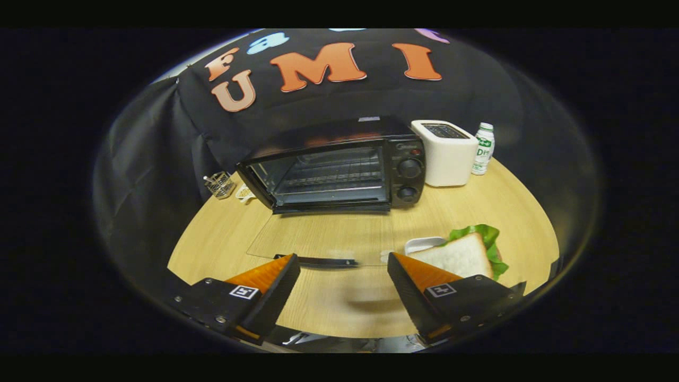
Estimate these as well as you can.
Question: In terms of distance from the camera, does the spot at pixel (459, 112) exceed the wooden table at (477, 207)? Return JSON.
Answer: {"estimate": true}

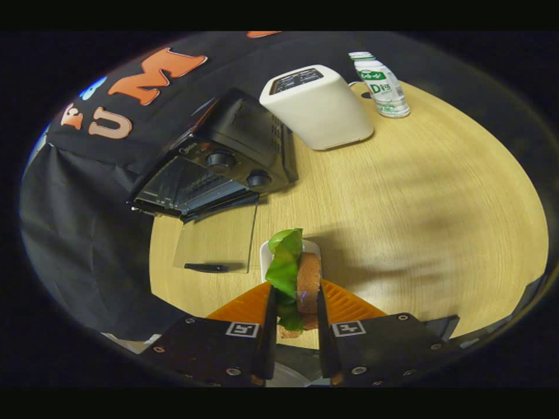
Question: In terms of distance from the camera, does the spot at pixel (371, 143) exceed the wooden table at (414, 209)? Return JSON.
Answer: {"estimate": true}

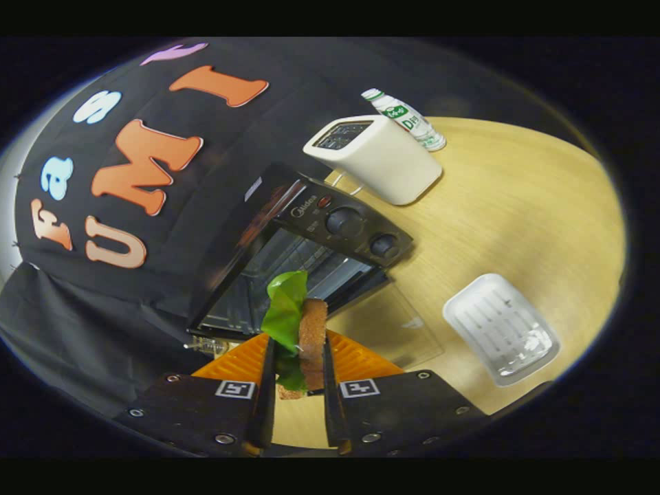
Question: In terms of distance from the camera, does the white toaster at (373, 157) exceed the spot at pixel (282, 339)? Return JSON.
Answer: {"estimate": true}

